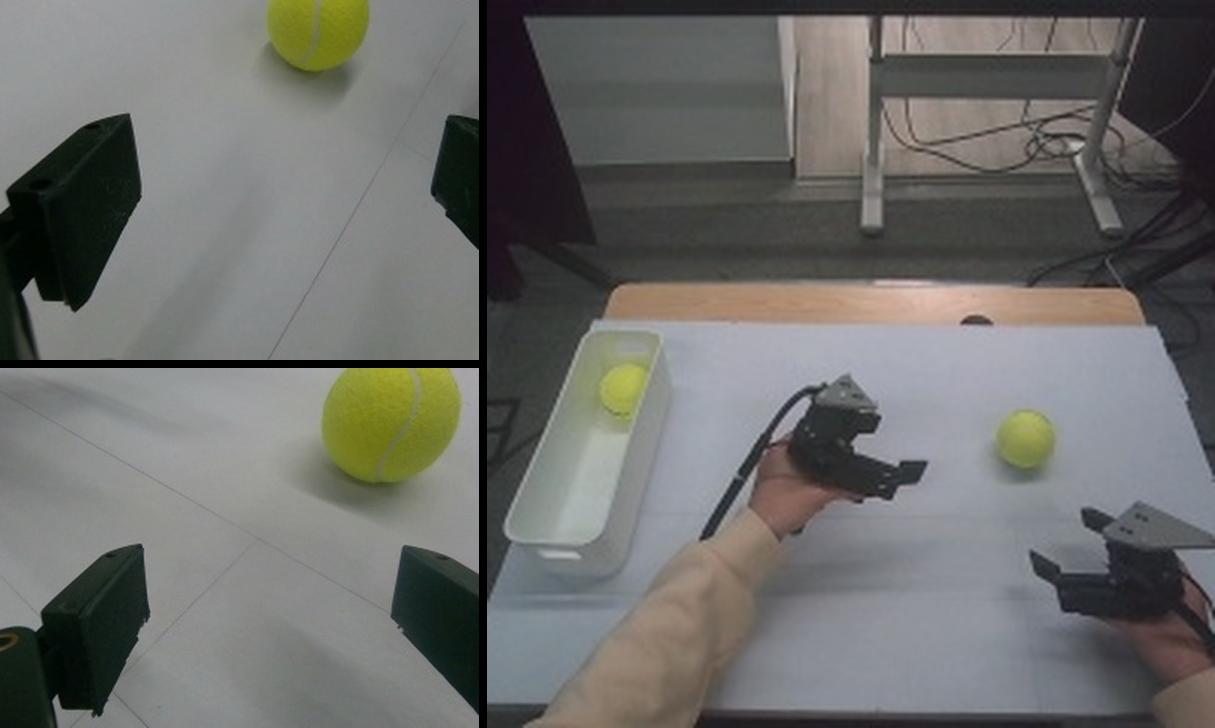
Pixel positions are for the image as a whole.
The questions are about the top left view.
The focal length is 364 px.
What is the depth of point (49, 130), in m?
0.190
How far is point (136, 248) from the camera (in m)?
0.165
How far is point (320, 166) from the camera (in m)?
0.214
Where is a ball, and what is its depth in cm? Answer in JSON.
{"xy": [319, 15], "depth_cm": 20.9}
